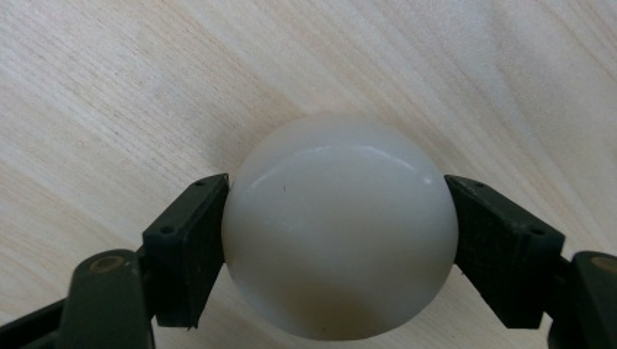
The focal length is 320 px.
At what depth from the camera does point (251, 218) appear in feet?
0.253

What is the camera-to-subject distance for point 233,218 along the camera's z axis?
0.260 feet

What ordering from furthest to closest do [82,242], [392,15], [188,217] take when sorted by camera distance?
[82,242], [392,15], [188,217]

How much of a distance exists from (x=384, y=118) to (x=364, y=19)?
3.3cm

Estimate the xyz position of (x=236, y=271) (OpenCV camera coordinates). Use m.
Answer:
(-0.019, 0.025, 0.082)

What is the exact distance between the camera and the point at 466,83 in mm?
107

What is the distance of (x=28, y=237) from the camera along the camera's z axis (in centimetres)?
12.2

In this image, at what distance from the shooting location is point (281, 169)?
0.241 ft

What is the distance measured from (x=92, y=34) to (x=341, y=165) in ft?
0.301

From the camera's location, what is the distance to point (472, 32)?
102 millimetres

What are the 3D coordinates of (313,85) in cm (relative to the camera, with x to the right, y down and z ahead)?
(0.2, -3.0, 10.6)

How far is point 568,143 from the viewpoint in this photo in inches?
4.47

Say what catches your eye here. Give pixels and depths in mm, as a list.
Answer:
- white ball (338, 227): 75 mm

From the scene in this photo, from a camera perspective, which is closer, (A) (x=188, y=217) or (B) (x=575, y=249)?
(A) (x=188, y=217)

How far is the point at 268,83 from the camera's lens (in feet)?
0.347

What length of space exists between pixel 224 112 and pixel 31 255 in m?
0.099

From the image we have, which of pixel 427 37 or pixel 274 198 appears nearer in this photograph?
pixel 274 198

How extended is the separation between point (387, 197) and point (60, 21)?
0.371 feet
